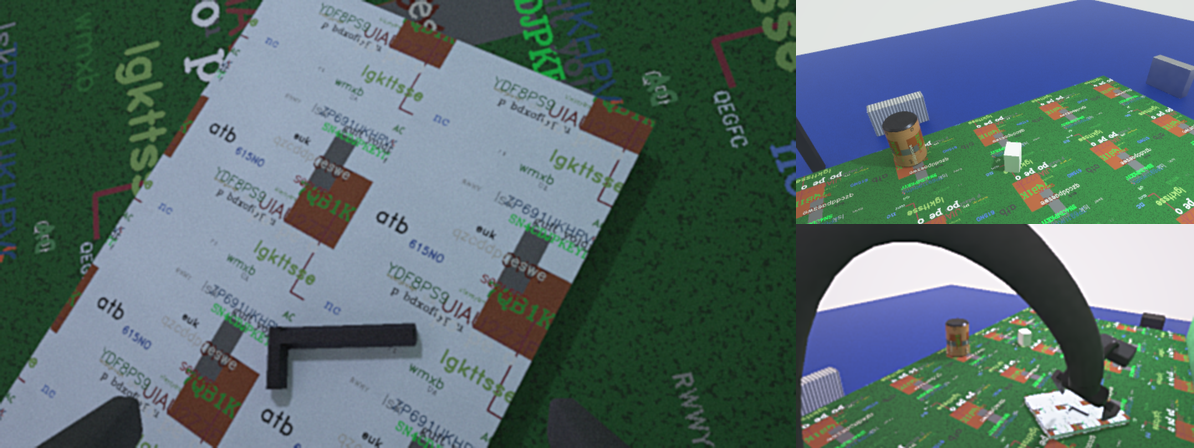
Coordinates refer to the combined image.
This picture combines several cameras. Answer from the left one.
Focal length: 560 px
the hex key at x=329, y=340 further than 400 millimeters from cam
no
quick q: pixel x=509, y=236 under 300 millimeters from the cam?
yes
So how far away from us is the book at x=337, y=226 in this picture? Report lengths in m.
0.165
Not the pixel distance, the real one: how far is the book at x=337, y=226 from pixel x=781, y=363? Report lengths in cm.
12.4
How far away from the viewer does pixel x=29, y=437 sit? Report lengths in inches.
6.5
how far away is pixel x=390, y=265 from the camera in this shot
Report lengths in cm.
16.0
